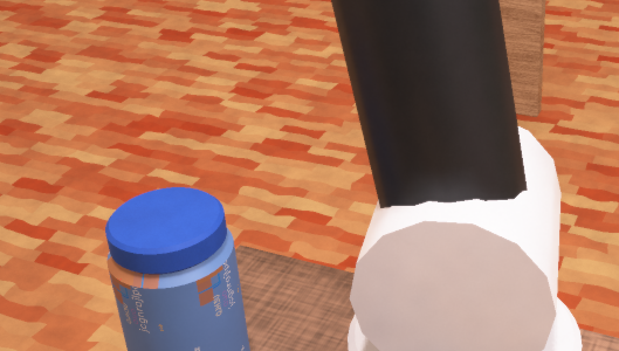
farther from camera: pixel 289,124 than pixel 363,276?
yes

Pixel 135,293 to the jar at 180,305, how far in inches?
0.9in

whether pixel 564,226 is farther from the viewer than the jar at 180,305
yes

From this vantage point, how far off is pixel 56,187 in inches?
85.5in

